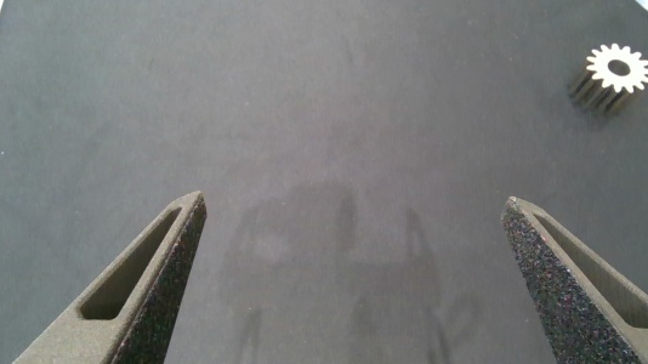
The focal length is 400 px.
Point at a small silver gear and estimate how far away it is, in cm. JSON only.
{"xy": [617, 72], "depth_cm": 27.0}
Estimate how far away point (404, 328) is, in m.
0.232
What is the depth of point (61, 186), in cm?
27.0
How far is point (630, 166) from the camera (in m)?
0.263
